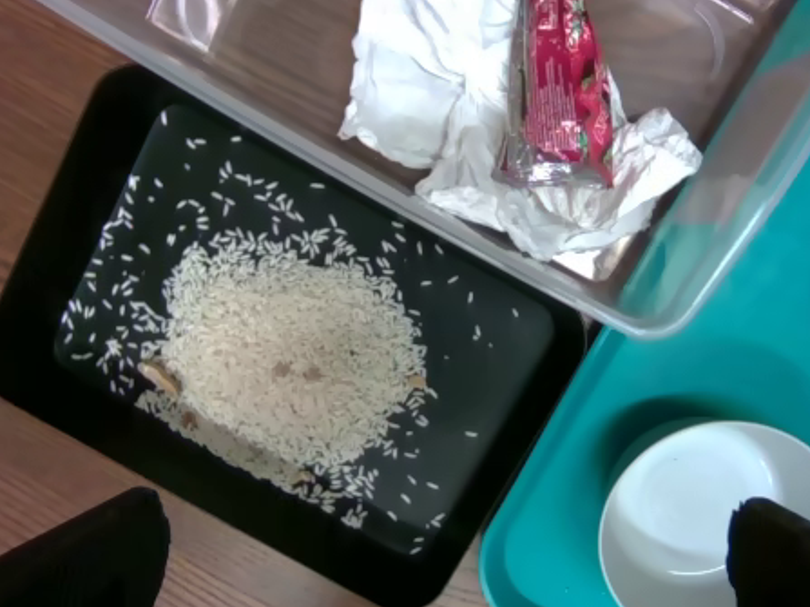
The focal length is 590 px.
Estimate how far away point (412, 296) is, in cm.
32.1
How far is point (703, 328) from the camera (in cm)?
31.7
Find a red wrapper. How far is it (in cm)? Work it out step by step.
Pixel: (560, 133)
Opposite edges: (511, 86), (607, 86)
Span in pixels = 607 - 511 = 96 px
Real span ≈ 4.3 cm
Distance from the camera = focal length × real span / span in pixels = 590 × 4.3 / 96 = 26.4 cm
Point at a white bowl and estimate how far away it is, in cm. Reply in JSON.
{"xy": [725, 462], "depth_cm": 32.2}
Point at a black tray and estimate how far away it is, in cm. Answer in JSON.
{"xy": [374, 568], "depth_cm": 33.2}
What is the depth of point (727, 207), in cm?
22.4
